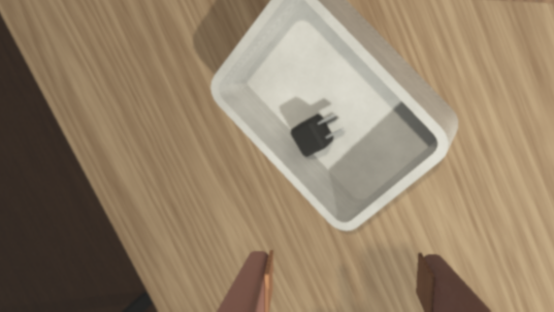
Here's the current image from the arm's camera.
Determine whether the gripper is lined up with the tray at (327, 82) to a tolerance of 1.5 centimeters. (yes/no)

no

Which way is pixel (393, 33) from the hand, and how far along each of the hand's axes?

5.1 centimeters right / 7.0 centimeters up / 24.5 centimeters forward

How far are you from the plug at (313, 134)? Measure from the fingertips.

25.7 centimeters

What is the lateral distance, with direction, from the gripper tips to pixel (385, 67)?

4.0 centimeters right

